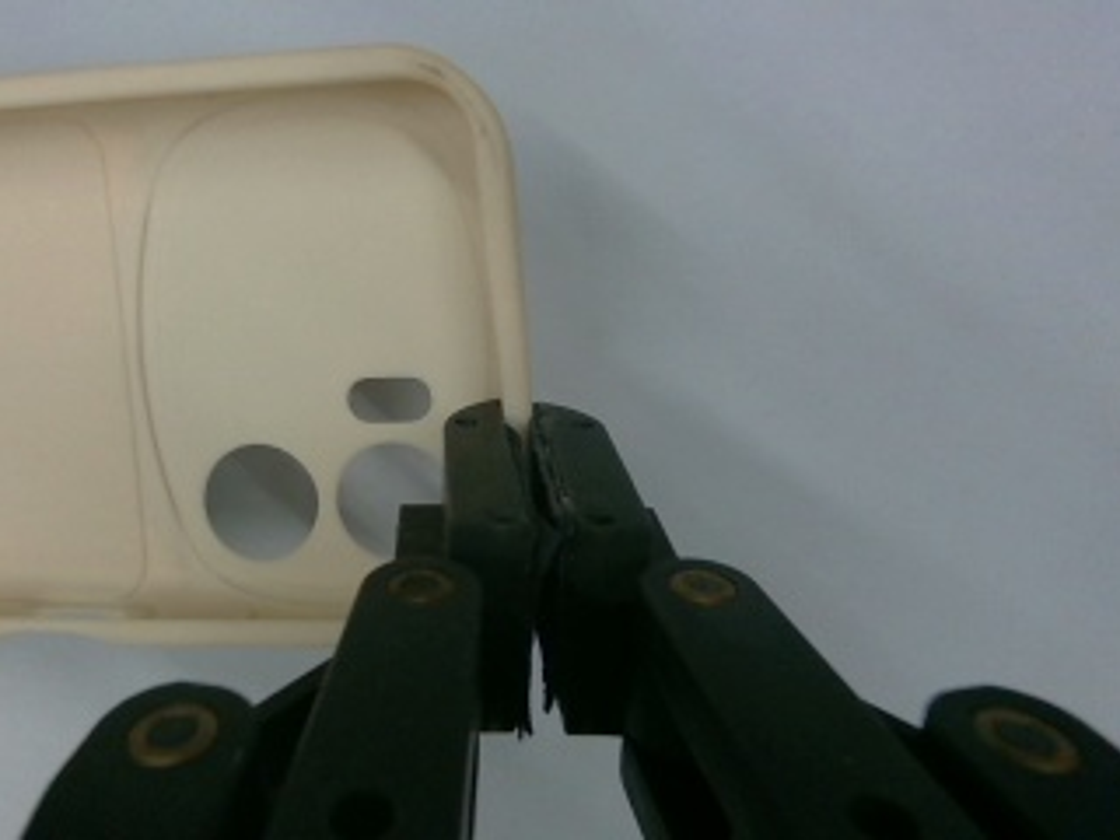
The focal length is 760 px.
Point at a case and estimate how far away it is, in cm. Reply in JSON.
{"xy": [117, 299], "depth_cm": 9.3}
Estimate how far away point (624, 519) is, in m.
0.072
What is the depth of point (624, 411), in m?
0.144
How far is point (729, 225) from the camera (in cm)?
14.4
